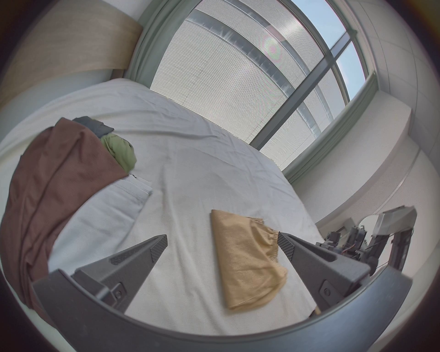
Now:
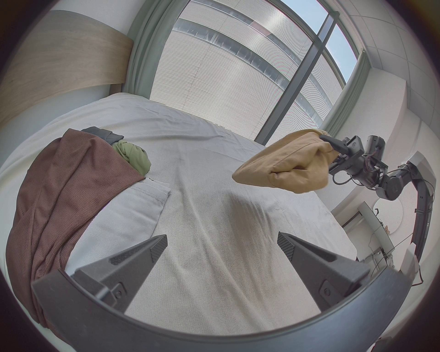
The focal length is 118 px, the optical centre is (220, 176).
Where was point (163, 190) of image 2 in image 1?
[144, 189]
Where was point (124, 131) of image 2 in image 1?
[117, 122]
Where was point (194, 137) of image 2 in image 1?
[187, 135]
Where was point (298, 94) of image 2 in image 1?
[302, 103]
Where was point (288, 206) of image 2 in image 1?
[270, 216]
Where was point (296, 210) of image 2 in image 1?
[277, 221]
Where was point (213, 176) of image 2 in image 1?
[198, 178]
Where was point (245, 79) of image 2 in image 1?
[249, 82]
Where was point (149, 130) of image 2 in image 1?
[141, 123]
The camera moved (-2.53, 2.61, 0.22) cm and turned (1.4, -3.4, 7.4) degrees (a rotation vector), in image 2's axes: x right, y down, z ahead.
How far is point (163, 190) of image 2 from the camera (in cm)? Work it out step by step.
Same point in image 1: (144, 189)
Lens distortion: too large to triangulate
Estimated depth ~ 25.3 cm
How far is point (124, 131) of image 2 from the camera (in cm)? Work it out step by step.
Same point in image 1: (117, 122)
Lens distortion: too large to triangulate
Estimated depth ~ 35.3 cm
